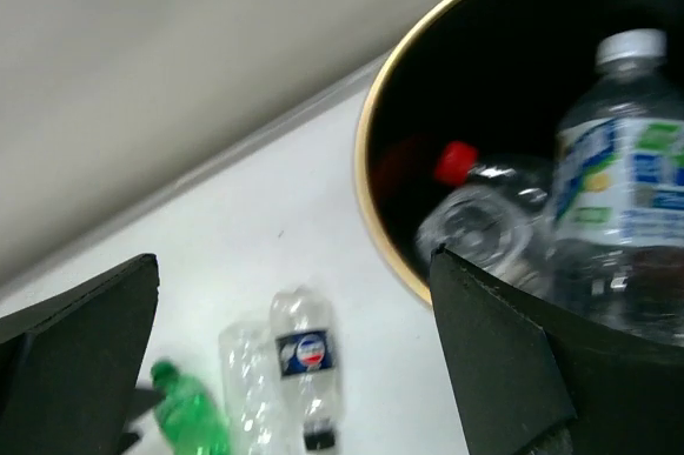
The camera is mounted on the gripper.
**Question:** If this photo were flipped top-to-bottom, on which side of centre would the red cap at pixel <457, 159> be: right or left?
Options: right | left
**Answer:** right

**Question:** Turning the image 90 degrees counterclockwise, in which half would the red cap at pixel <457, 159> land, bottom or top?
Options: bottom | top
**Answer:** top

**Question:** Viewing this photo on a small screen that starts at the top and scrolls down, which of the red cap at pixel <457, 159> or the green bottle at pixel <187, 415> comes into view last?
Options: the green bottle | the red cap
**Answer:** the green bottle

